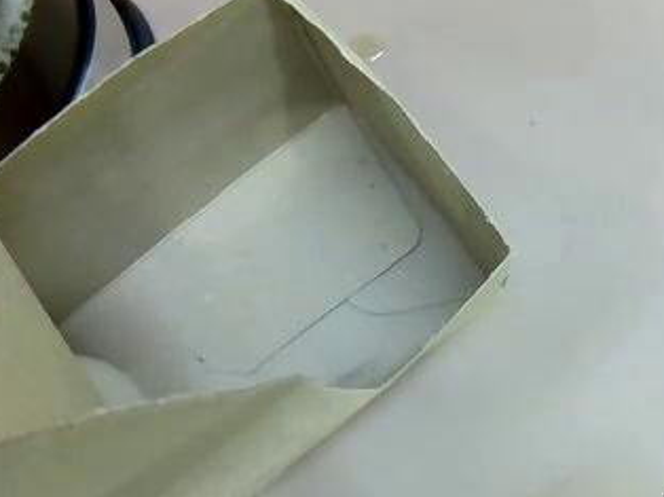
**Question:** How far off is the carrier at (244, 311) from whoever took this picture? Tell me briefly.
**Answer:** Somewhere near 0.251 metres.

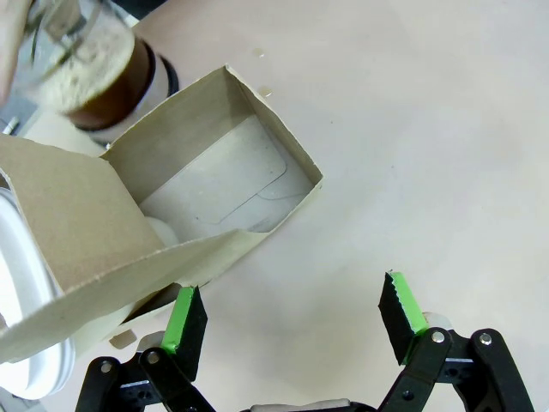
**Question:** How far off is point (166, 213) from whoever took this picture? Tell me briefly.
**Answer:** Somewhere near 0.253 metres.

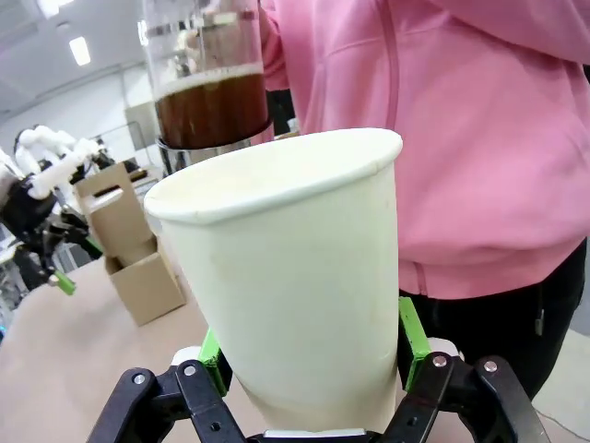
**Question:** How far off is point (359, 316) from whoever took this picture? Tell me briefly.
**Answer:** Somewhere near 0.085 metres.

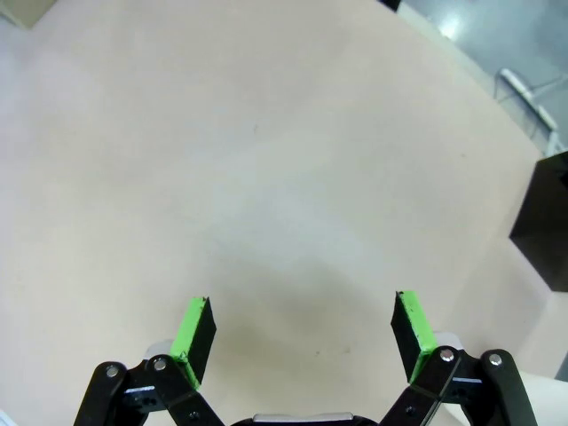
**Question:** How far off is the smooth pale table at (265, 159) from whoever took this picture? Tell me briefly.
**Answer:** Somewhere near 0.257 metres.

